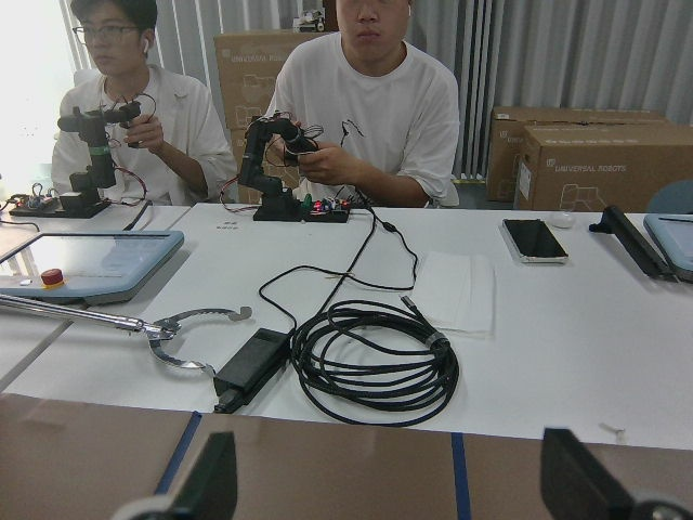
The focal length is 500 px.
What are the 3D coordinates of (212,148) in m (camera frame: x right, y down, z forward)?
(-0.399, -0.325, 1.477)

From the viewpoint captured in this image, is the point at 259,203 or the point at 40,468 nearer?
the point at 40,468

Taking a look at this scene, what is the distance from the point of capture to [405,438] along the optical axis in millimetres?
441

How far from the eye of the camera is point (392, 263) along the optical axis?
0.874 m

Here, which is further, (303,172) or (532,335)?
(303,172)

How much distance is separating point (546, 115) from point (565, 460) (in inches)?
123.00

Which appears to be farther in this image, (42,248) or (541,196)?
(541,196)

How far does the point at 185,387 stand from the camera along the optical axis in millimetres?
617

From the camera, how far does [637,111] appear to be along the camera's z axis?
299.0cm

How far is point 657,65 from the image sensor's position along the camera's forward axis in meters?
2.908

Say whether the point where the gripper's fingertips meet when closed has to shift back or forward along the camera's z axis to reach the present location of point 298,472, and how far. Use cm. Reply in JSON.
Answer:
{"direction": "forward", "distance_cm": 25.3}

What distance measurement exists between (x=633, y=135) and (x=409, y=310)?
2.284 meters

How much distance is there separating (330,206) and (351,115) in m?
0.375

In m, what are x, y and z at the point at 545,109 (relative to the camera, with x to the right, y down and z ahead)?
(1.190, -0.910, 3.052)

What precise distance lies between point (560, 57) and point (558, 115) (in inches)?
14.54

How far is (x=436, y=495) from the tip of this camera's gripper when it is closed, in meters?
0.269

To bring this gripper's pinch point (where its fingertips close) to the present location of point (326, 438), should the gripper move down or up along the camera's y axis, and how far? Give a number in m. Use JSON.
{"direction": "down", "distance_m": 0.099}

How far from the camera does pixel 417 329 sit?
685 mm

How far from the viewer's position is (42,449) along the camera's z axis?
0.440 meters

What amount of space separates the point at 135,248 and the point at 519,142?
2.435 metres

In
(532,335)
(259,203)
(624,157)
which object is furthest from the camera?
(624,157)

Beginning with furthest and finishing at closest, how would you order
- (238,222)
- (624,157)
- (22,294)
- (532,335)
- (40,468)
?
1. (624,157)
2. (238,222)
3. (22,294)
4. (532,335)
5. (40,468)

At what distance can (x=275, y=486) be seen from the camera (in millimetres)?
403

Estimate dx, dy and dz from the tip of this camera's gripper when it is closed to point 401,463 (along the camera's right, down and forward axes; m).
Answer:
(0.032, 0.111, 0.259)

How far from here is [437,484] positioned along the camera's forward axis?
0.400 meters

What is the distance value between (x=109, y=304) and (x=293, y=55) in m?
0.862

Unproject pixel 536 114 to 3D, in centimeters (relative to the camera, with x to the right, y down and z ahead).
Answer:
(109.7, -85.2, 294.3)
